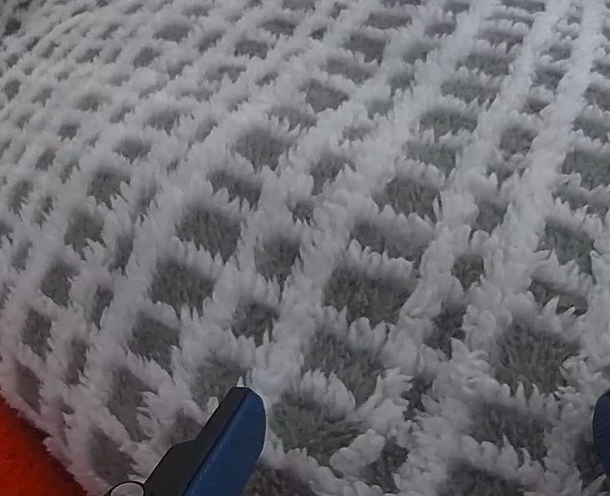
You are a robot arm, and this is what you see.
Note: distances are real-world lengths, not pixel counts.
### Determine the distance from the spot at pixel [213, 494] to the spot at pixel [526, 337]. Tell me briefly.
Somewhere around 7.7 cm.

### Determine the distance from the spot at pixel [216, 113] to the spot at pixel [164, 55]. Tell me briefly.
Somewhere around 6.1 cm.

### Determine the distance from the spot at pixel [310, 149] to the spot at pixel [312, 445]. Tell me briefly.
Somewhere around 8.8 cm.

### How far is the spot at pixel [526, 337] from me, looking through this camera? Tell me briefly.
It's 10.3 cm away.

### So how far away from us is the spot at pixel [213, 494] in this picture? Tell me briefly.
Depth: 8.4 cm.

